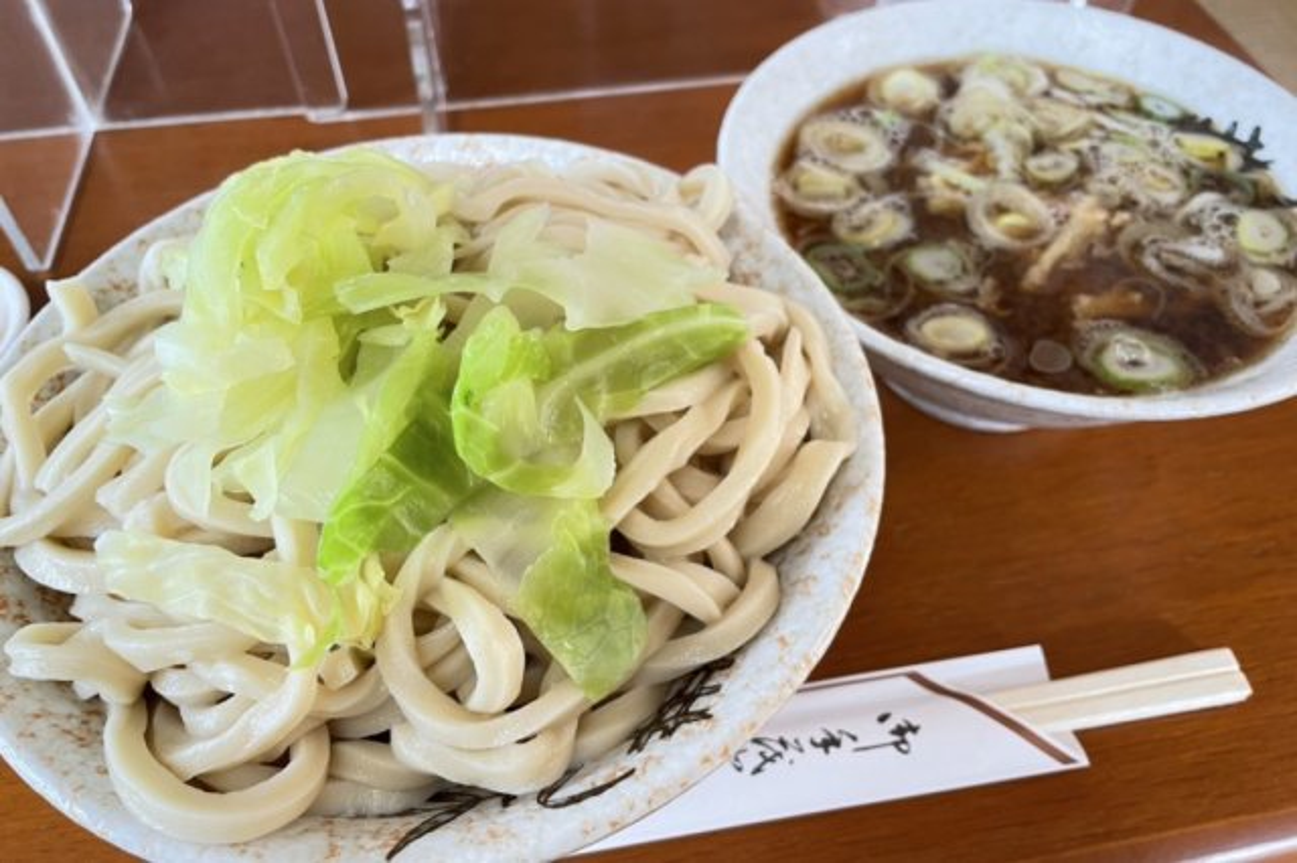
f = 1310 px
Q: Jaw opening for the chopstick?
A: Around 1.3 cm
